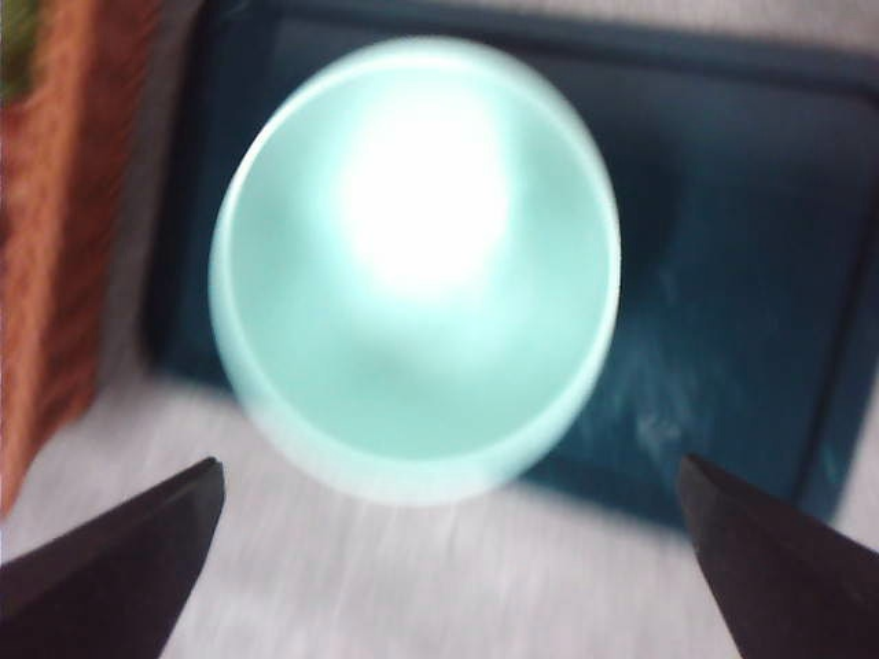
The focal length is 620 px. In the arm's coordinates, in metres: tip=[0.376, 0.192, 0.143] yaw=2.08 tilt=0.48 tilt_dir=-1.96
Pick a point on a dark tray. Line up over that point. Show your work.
Dark tray: pixel (739, 144)
Where the gripper would land: (510, 434)
Offset right in the picture ≈ 0.063 m
Offset up in the picture ≈ 0.091 m
Picture right, in the arm's axes = (cos(yaw), sin(yaw)) = (cos(2.08), sin(2.08)) = (-0.487, 0.873)
Picture up, in the arm's axes = (-sin(yaw), cos(yaw)) = (-0.873, -0.487)
Move = offset right × picture right + offset up × picture up = 0.063 × (-0.487, 0.873) + 0.091 × (-0.873, -0.487) = (-0.110, 0.011) m
Target = tip + move = (0.376, 0.192) + (-0.110, 0.011) = (0.266, 0.203) m
Distance to move = √((-0.110)² + 0.011²) = 0.111 m
Lined up before the move (within 0.02 m)? 0.111 ≥ 0.02, so no
